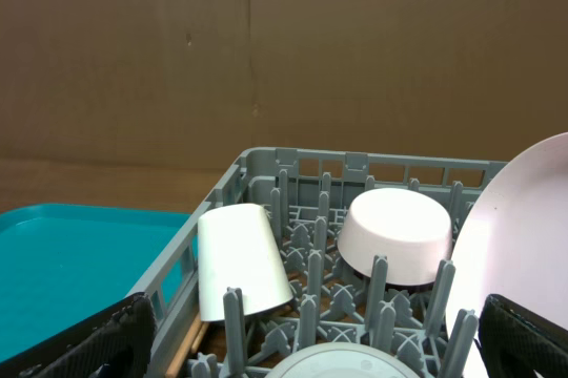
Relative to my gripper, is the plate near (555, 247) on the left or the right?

That's right.

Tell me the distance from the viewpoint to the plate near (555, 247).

It's roughly 24.6 cm from the lens.

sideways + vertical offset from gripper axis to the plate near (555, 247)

You'd move 17.4 cm right and 7.1 cm down.

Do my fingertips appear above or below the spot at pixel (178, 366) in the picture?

The fingertips appear above the spot at pixel (178, 366) in the picture.

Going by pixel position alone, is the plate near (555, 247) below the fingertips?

No.

